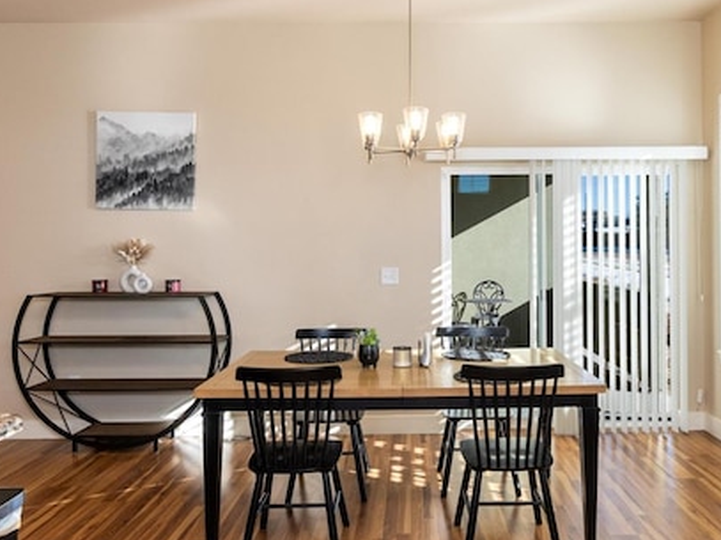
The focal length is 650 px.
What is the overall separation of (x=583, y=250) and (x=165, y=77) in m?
3.37

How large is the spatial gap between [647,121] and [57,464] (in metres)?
4.77

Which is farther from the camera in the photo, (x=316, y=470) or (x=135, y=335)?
(x=135, y=335)

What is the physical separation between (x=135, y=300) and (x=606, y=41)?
400cm

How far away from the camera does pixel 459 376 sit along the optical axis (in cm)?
281

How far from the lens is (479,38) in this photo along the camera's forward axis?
4.83m

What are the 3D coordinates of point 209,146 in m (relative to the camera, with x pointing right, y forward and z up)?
(-1.11, 4.96, 0.93)

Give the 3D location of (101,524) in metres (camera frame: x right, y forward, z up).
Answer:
(-1.29, 3.41, -1.28)

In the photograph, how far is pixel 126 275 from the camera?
4878 millimetres

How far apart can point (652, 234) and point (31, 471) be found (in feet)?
14.7

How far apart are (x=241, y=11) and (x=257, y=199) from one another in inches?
52.6

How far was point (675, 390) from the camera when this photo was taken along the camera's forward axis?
467 centimetres

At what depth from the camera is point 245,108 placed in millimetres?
4937

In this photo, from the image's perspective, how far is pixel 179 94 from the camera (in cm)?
497

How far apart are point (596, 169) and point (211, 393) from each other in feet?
10.6

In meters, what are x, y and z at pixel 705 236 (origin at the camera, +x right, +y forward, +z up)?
(2.56, 4.63, 0.25)

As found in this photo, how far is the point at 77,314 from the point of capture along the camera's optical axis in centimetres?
504

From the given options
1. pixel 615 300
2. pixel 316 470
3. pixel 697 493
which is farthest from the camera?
pixel 615 300

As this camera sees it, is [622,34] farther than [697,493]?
Yes

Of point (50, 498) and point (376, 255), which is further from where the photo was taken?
point (376, 255)

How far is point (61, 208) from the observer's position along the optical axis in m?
5.03

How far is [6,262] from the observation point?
16.6 ft

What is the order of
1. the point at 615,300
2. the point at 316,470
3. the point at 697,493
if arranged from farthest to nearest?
the point at 615,300 > the point at 697,493 > the point at 316,470
